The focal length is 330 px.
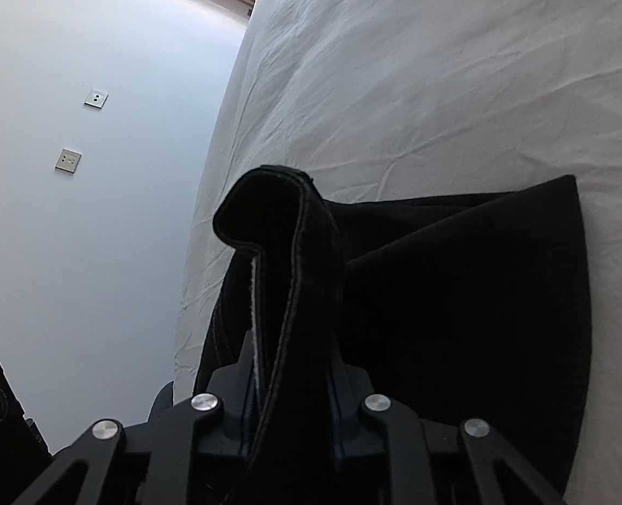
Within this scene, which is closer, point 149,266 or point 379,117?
point 379,117

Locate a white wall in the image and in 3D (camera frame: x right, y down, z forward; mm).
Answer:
(16,121), at (-1230, -566, 916)

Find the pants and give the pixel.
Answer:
(460,311)

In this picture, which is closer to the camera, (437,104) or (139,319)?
(437,104)

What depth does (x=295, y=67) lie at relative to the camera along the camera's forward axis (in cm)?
36.9

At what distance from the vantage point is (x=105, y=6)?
1215 millimetres

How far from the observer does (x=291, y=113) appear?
34.1 cm

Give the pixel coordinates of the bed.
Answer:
(476, 40)

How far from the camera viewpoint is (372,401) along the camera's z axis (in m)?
0.081

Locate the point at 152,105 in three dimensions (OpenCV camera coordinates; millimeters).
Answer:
(-742, -704, 1349)

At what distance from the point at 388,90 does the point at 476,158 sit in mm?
103

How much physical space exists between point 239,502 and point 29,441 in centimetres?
12.5

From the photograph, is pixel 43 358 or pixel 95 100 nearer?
pixel 43 358

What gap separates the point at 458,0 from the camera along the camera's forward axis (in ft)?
0.593

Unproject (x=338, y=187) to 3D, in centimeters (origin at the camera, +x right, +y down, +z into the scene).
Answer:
(2.1, -4.8, 24.5)

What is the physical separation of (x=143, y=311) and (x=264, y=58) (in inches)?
41.92

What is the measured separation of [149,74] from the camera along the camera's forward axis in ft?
4.458

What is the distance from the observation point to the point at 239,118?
0.482m

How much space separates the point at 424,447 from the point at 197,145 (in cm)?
163.2

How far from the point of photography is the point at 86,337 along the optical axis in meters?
1.016
